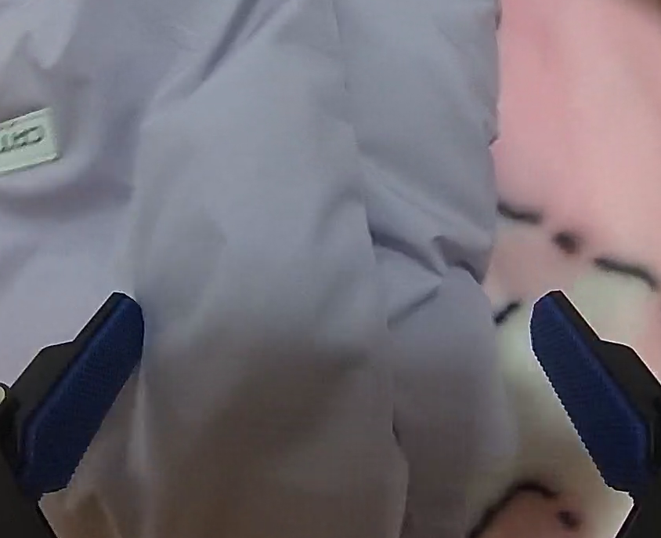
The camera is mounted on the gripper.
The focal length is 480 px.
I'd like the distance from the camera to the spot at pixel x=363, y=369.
I'd say 4.3 in.
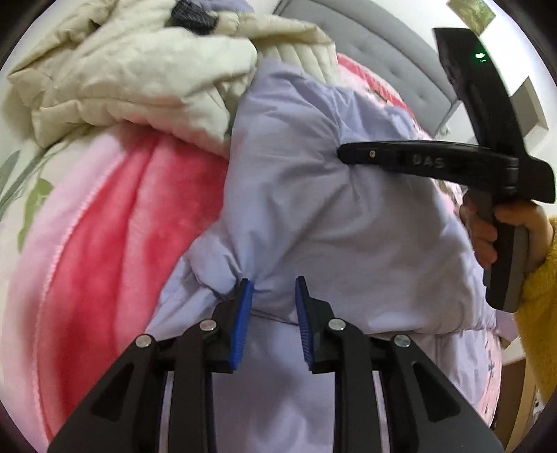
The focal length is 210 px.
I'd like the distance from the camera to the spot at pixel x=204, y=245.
I'd say 4.4 in.
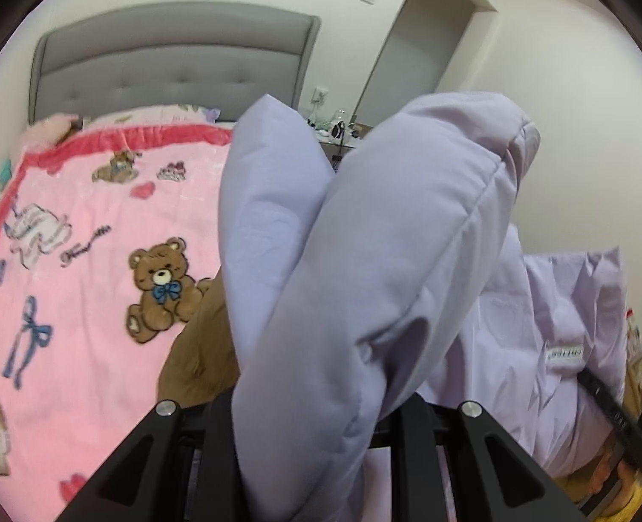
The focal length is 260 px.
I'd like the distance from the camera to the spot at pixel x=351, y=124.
I'd say 60.6 in.
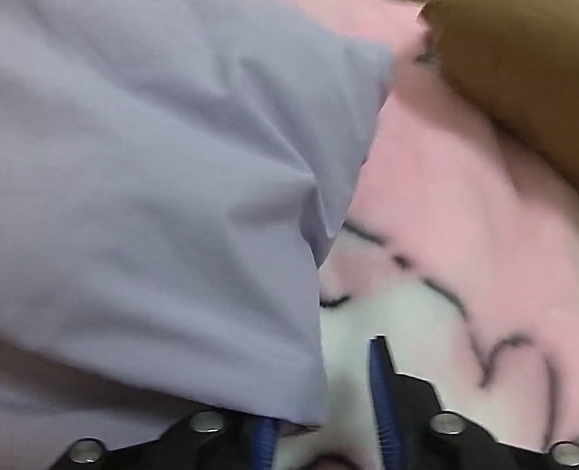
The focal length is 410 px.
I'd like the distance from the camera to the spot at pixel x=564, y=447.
I'd say 2.2 in.
